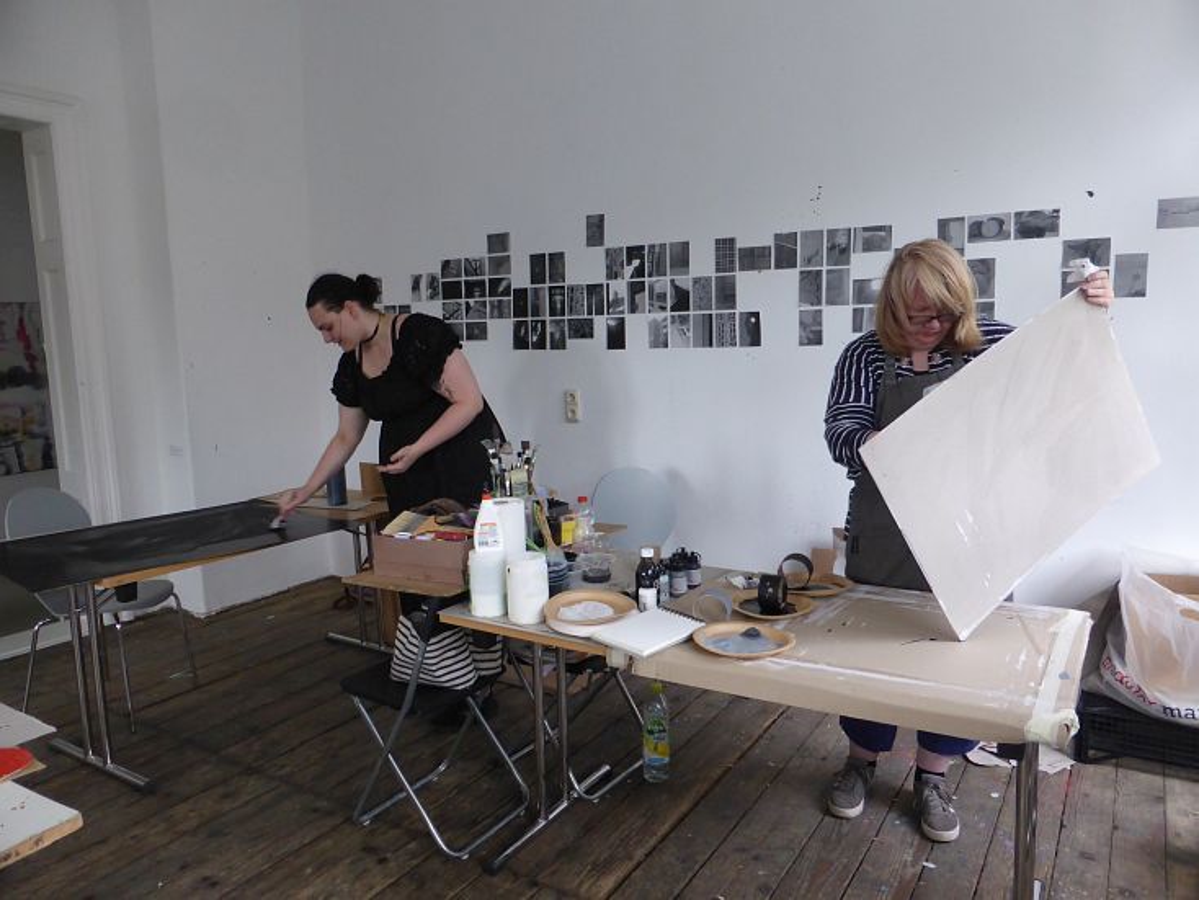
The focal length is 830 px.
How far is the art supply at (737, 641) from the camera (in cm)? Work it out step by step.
Opposite edges: (692, 640), (794, 640)
Physical size: about 23.7 cm
Size in pixels = 794 - 692 = 102 px
Depth = focal length * physical size / size in pixels = 830 * 23.7 / 102 = 192.9 cm
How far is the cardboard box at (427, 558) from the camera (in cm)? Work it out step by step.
Opposite edges: (372, 558), (467, 565)
Physical size: about 29.2 cm
Size in pixels = sqrt((467 - 372)^2 + (565 - 558)^2) = 95 px
Depth = focal length * physical size / size in pixels = 830 * 29.2 / 95 = 255.1 cm
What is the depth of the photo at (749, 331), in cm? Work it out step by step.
Opposite edges: (749, 311), (749, 347)
Physical size: about 15.6 cm
Size in pixels = 347 - 311 = 36 px
Depth = focal length * physical size / size in pixels = 830 * 15.6 / 36 = 359.7 cm
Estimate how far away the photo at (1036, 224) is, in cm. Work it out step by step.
Opposite edges: (1012, 225), (1060, 222)
Physical size: about 17.5 cm
Size in pixels = sqrt((1060 - 1012)^2 + (225 - 222)^2) = 48 px
Depth = focal length * physical size / size in pixels = 830 * 17.5 / 48 = 302.6 cm
